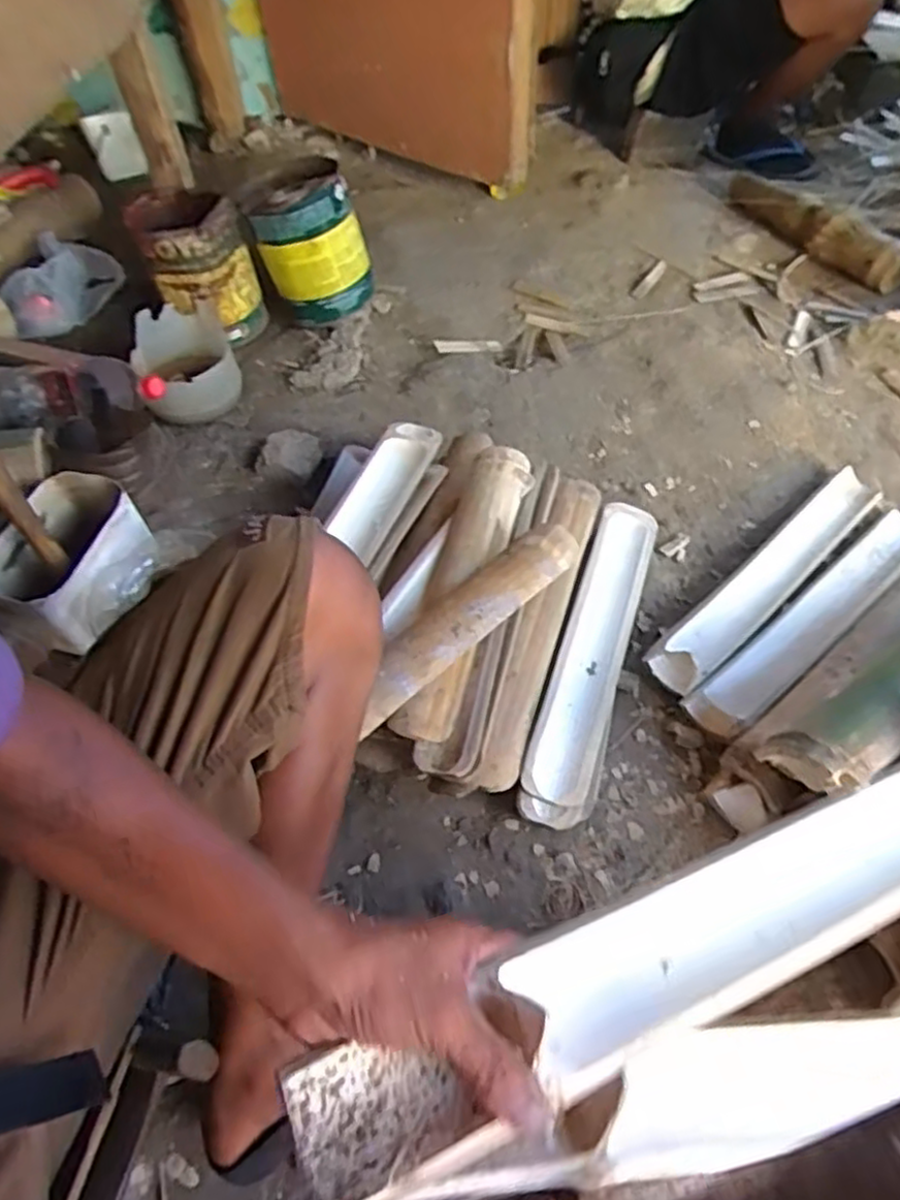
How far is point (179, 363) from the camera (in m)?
1.086
